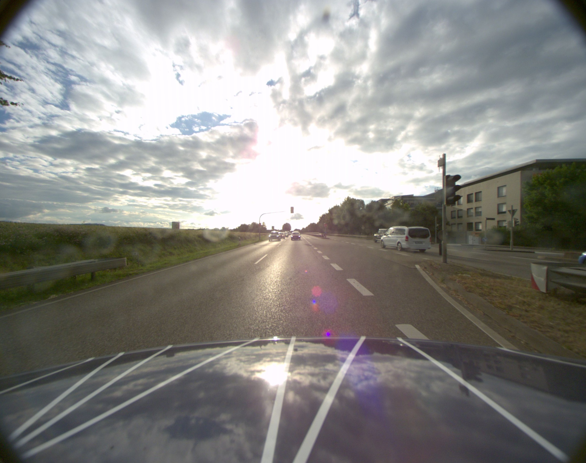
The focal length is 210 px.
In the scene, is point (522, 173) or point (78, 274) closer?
point (78, 274)

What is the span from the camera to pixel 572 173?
30.8m

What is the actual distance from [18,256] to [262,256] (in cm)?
1037

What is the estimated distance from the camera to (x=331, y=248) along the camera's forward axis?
18414mm

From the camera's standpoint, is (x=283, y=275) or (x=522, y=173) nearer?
(x=283, y=275)

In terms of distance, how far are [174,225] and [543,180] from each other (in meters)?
52.6

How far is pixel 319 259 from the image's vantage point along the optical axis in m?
11.9

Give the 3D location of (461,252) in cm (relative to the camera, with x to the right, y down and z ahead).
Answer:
(1399, 159, 1717)

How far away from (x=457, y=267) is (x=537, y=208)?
137 feet

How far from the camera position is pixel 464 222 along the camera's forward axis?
5103 centimetres

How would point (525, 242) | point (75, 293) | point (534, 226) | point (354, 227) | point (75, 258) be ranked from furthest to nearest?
point (354, 227) > point (534, 226) > point (525, 242) > point (75, 258) > point (75, 293)

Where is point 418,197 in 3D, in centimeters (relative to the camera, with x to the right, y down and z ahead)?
(4500, -1319, 7421)

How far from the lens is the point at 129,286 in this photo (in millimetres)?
6683

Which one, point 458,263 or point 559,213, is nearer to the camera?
point 458,263

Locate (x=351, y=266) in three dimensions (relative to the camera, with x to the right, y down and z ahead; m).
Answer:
(2.61, 1.49, 9.32)

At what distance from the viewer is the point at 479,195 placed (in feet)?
157

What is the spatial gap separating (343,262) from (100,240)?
1360 cm

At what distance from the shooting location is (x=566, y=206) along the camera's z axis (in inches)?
1135

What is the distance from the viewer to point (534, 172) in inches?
1473

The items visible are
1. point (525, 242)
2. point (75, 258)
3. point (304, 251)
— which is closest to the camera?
point (75, 258)

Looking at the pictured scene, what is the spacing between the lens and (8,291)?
469 centimetres

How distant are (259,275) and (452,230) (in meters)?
59.6

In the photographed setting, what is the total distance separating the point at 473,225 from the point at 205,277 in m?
63.9
